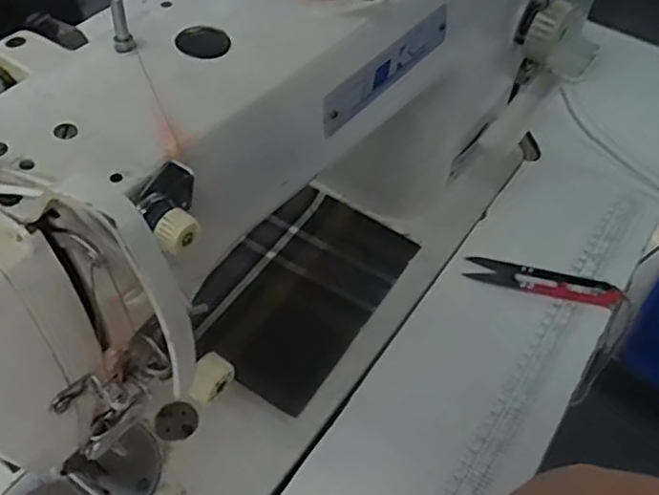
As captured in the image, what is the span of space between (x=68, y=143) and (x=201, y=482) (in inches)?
8.77

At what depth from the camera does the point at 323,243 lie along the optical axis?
0.499 meters

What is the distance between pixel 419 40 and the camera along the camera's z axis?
339mm

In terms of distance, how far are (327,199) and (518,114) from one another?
18.0 cm

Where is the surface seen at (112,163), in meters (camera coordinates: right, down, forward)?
(-0.070, -0.027, 0.224)

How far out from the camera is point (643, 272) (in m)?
0.609

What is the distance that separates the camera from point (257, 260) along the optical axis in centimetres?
48.4

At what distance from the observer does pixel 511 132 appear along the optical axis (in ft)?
1.955

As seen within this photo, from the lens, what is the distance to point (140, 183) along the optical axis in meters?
0.221

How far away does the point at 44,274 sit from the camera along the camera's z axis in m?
0.210

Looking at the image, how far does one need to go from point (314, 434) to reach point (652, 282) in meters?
0.380

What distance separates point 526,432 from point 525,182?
0.825 feet

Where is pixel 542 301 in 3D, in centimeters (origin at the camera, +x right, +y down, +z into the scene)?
(14.7, 3.7, 47.9)

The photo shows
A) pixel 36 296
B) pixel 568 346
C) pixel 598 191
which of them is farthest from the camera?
pixel 598 191

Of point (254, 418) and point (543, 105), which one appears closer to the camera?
point (254, 418)

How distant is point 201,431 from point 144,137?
214 mm

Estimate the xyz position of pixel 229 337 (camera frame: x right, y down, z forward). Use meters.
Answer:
(-0.062, 0.057, 0.432)

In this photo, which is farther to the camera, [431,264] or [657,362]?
[657,362]

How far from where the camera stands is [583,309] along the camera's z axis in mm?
472

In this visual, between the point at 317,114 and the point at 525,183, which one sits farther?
the point at 525,183

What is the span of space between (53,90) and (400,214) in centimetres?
30.0

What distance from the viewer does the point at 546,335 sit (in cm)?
46.1

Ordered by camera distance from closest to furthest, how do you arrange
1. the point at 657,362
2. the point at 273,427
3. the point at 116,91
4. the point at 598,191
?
1. the point at 116,91
2. the point at 273,427
3. the point at 598,191
4. the point at 657,362
